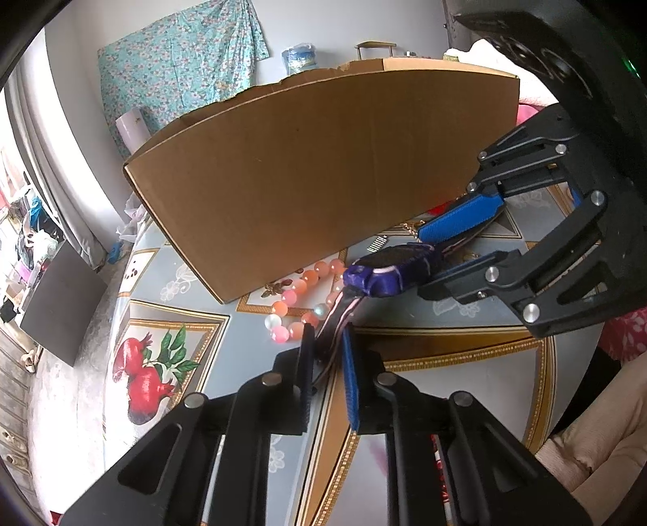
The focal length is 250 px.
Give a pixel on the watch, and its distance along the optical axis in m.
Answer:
(395,269), 0.112 m

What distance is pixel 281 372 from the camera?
0.083m

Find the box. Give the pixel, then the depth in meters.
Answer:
(324, 174), 0.128 meters

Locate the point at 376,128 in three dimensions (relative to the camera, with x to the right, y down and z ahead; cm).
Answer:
(2.9, -7.5, 12.1)

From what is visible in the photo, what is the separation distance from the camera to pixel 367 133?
0.397 ft

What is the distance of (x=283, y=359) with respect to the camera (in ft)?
0.305

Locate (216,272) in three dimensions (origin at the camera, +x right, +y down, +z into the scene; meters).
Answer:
(-0.063, 0.005, 0.138)

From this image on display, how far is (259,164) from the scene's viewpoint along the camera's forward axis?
0.108m

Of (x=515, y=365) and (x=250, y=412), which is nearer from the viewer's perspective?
(x=250, y=412)

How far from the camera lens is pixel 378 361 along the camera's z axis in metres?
0.091

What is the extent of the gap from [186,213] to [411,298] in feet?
0.426

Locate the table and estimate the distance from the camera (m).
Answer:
(190,283), 0.185 m

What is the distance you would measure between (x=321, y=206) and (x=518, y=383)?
0.149 metres

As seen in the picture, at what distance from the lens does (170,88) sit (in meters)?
1.214

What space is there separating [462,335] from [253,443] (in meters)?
0.114

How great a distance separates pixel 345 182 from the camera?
13.8 cm

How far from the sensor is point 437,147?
0.487 ft

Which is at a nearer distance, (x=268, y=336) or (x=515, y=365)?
(x=515, y=365)

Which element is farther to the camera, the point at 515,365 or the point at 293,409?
the point at 515,365

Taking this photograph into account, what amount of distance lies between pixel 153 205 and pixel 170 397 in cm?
11.7
